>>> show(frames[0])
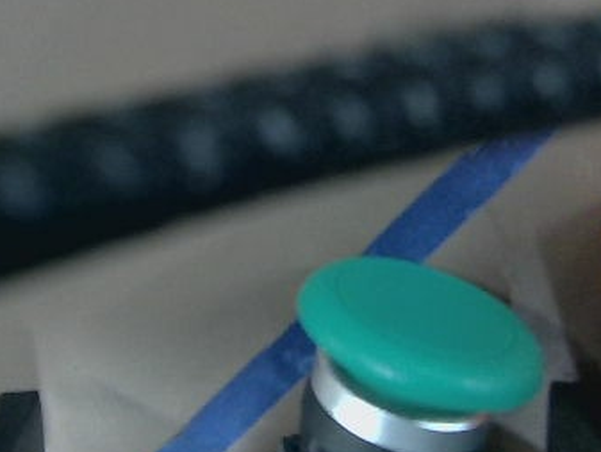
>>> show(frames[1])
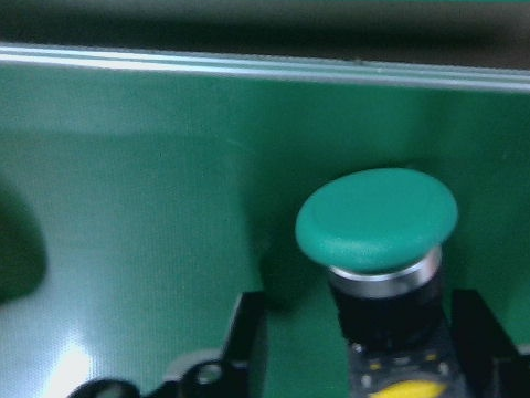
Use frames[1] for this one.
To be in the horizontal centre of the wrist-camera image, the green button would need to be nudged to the left.
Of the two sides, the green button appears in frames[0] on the right.
